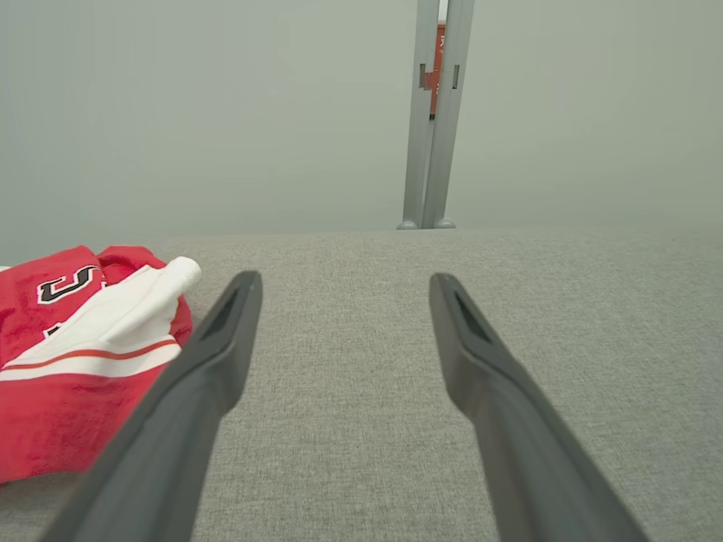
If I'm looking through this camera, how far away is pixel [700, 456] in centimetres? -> 22
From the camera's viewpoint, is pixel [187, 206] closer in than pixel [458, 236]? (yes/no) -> no
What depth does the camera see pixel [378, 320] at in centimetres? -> 30
